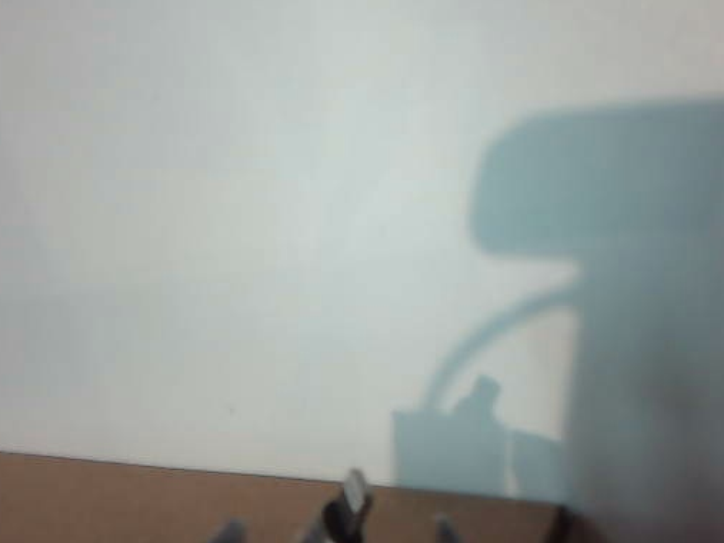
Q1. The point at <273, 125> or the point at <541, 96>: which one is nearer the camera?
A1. point at <541, 96>

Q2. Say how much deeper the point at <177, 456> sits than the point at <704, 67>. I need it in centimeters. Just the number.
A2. 10.7

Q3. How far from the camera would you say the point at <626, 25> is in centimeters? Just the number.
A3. 10.7

